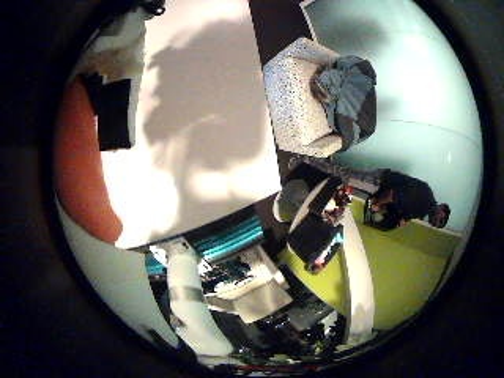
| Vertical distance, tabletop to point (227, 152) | 0 millimeters |
